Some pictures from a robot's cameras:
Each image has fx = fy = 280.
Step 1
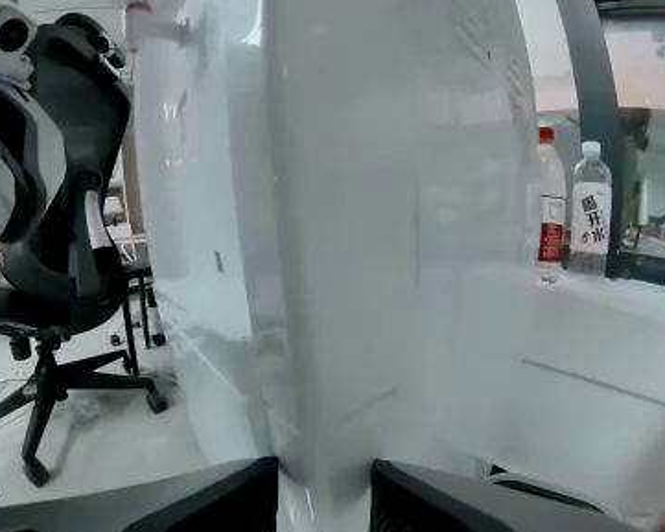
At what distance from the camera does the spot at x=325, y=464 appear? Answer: 7.9 centimeters
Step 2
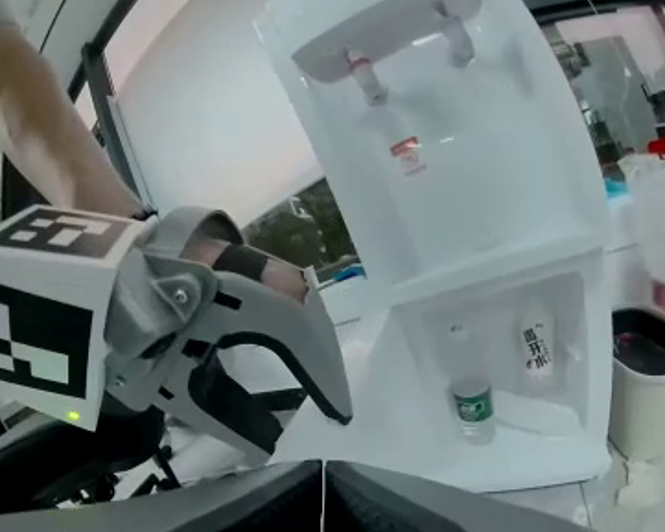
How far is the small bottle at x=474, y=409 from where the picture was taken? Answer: 38.2 centimeters
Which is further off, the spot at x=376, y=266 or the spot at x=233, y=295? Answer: The spot at x=376, y=266
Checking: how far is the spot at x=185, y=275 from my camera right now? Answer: 9.4 centimeters
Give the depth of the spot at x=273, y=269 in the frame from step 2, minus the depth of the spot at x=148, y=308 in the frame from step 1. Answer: -118.6 centimeters
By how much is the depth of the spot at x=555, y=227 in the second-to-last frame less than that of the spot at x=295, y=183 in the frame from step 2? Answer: 83.7 centimeters
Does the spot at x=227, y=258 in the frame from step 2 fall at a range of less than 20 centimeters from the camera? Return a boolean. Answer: True
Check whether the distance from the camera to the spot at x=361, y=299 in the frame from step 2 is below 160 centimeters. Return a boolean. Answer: True
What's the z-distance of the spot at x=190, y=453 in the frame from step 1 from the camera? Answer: 50.8 centimeters
